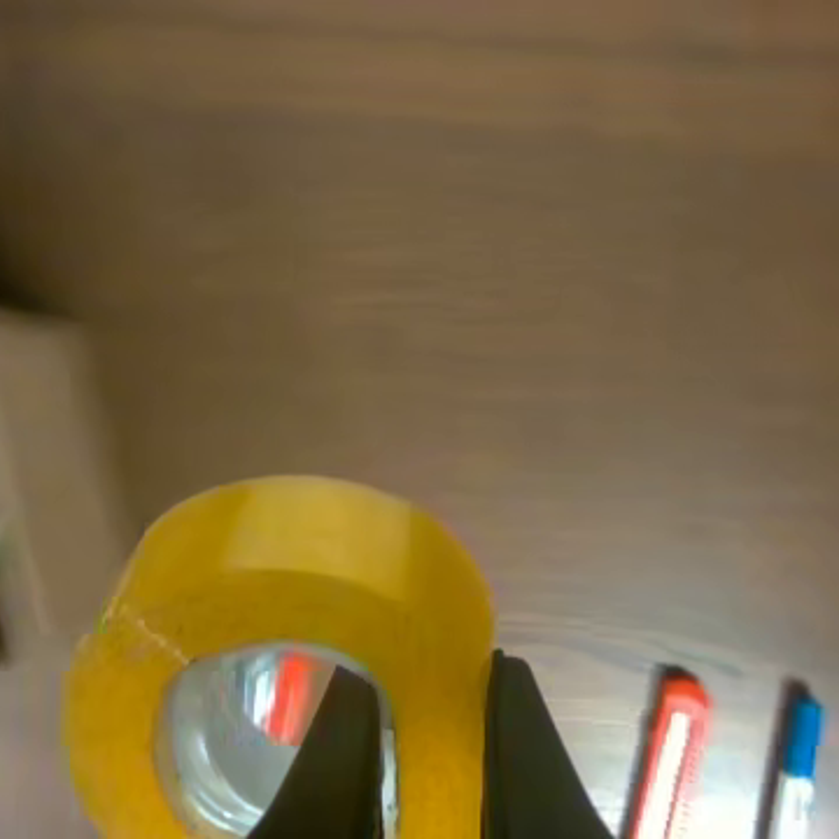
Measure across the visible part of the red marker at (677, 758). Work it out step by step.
Actual span ≈ 3.0 cm
Edges: (640, 750), (699, 764)
Span in the image = √((699 - 640)² + (764 - 750)²) = 61 px
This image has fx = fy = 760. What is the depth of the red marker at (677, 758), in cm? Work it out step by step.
Distance = focal length × actual span / span in the image = 760 × 3.0 / 61 = 37.4 cm
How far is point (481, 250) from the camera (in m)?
0.380
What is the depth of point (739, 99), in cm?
38.4
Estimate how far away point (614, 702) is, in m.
0.385
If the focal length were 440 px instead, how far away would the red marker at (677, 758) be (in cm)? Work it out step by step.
Distance = focal length × actual span / span in the image = 440 × 3.0 / 61 = 21.6 cm
